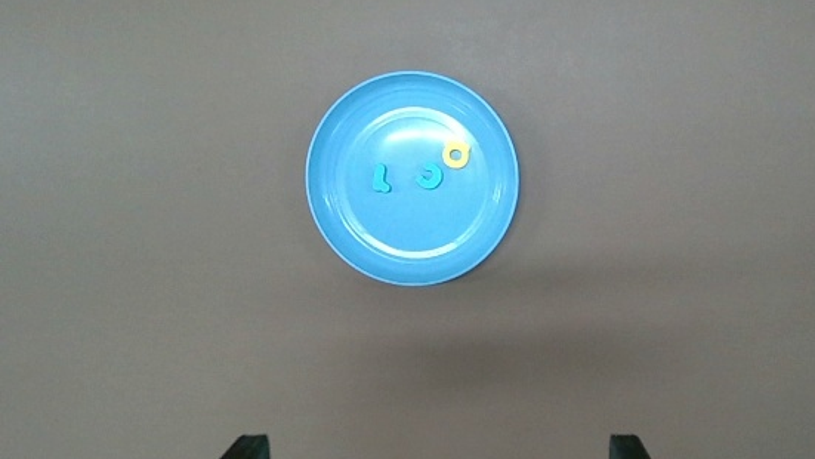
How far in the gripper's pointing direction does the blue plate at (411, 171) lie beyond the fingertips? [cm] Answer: 39.0 centimetres.
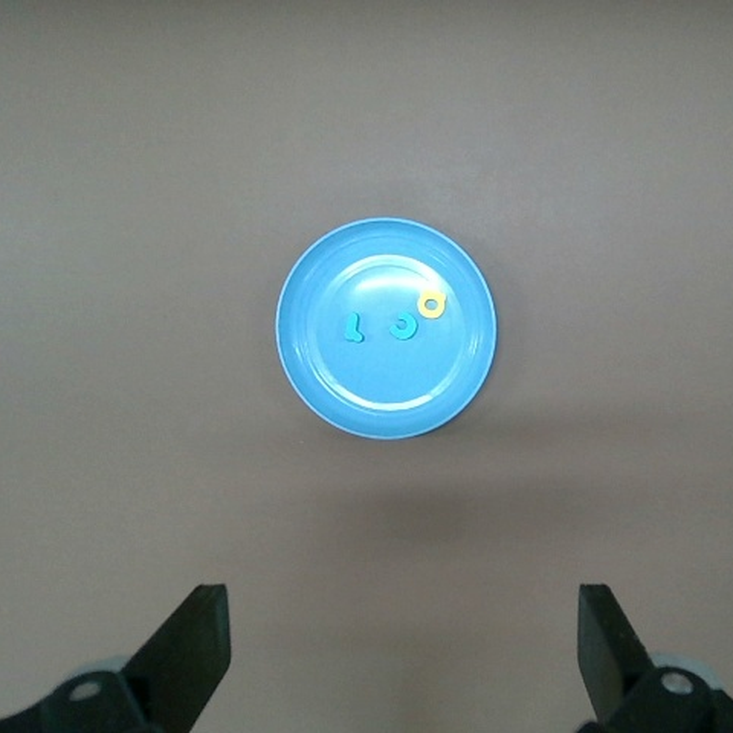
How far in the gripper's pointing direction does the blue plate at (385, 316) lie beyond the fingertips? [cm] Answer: 39.0 centimetres.
